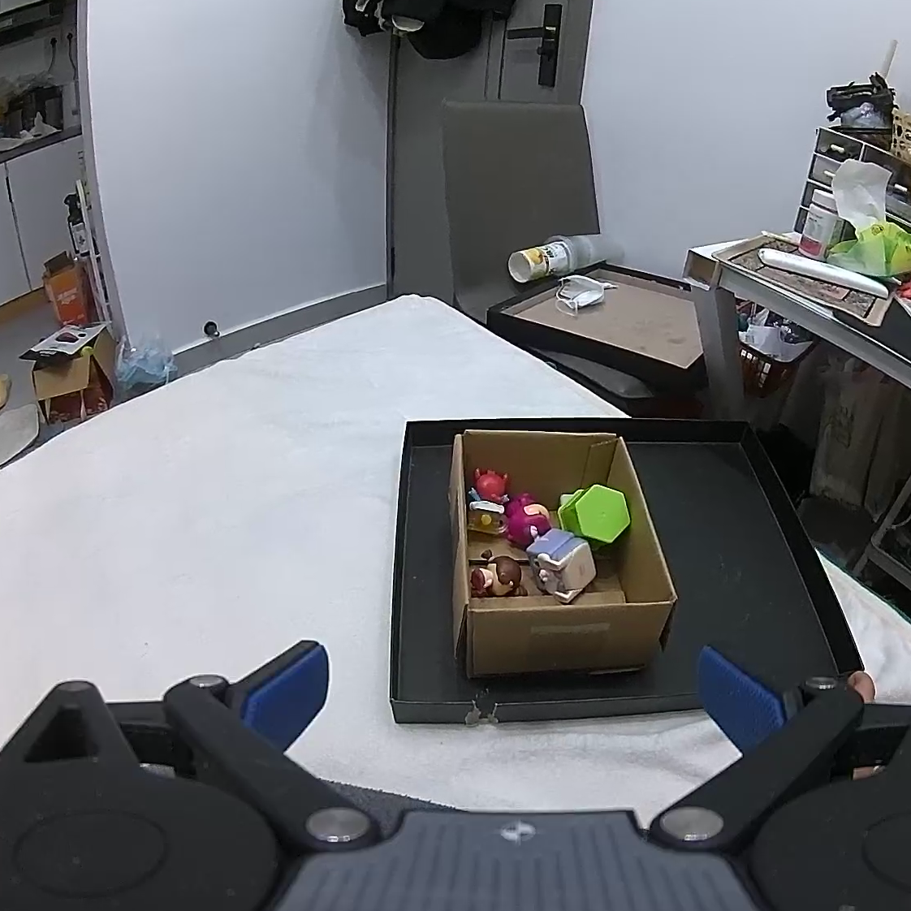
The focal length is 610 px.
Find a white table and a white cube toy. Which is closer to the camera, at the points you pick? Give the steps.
White table: pixel (198, 498), depth ≈ 59.4 cm
White cube toy: pixel (563, 565), depth ≈ 48.9 cm
Comparison: 48.9 < 59.4
Answer: white cube toy
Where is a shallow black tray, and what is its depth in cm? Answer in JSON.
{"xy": [758, 547], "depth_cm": 59.4}
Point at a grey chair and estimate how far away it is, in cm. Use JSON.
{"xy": [523, 198], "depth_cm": 106.8}
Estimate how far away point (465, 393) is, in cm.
76.7
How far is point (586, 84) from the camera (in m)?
1.067
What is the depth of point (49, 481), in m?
0.591
